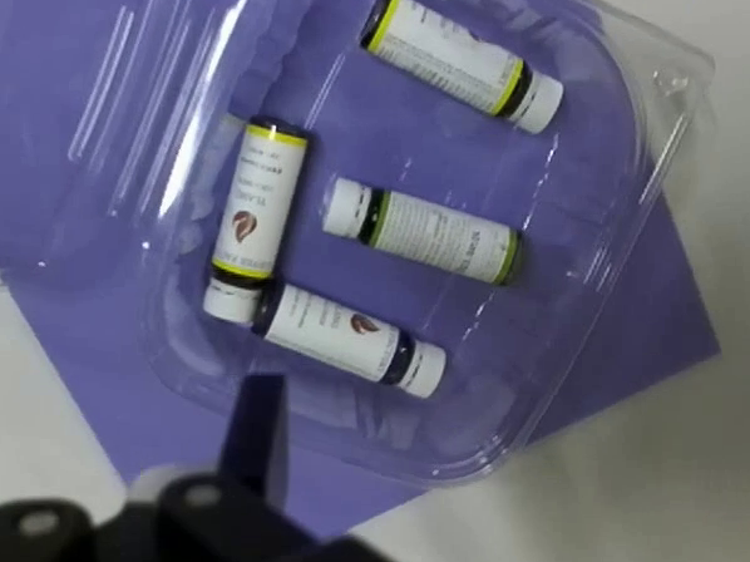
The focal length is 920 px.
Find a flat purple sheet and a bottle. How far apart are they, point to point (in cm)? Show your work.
Flat purple sheet: at (651, 319), depth ~ 40.1 cm
Bottle: at (343, 336), depth ~ 36.5 cm
Offset in the image plane ~ 13.4 cm
Depth offset = 40.1 - 36.5 = 3.6 cm
Straight-line distance = sqrt(offset in the image plane**2 + depth offset**2) = sqrt(13.4**2 + 3.6**2) = 13.9 cm
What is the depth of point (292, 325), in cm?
36.1
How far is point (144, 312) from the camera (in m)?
0.382
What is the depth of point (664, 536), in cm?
42.8
